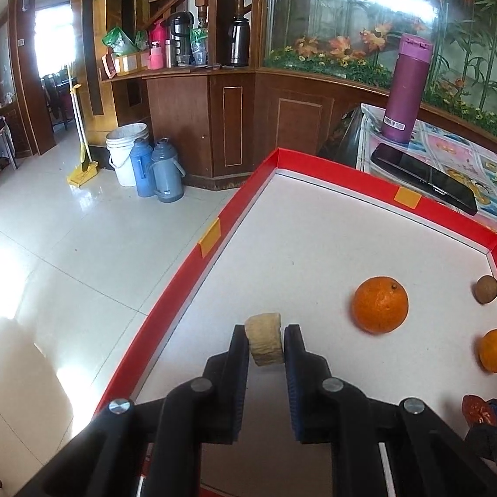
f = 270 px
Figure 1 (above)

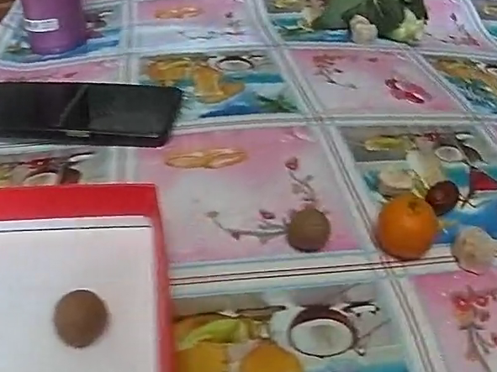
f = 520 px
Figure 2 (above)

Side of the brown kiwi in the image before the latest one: right.
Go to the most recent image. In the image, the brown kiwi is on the left.
